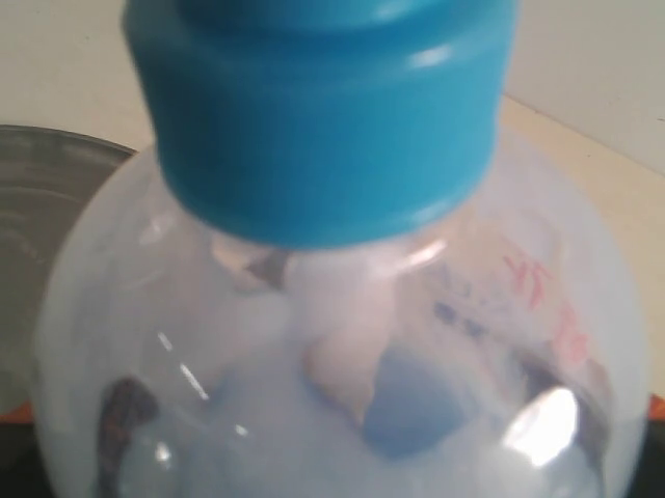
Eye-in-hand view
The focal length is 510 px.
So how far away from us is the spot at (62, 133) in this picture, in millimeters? 279 millimeters
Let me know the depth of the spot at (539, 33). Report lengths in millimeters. 427 millimeters
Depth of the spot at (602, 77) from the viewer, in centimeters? 42.6 centimeters
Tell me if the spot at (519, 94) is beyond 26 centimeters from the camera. Yes
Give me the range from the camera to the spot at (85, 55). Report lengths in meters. 0.348 meters
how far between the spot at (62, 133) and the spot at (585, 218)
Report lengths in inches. 13.8 inches
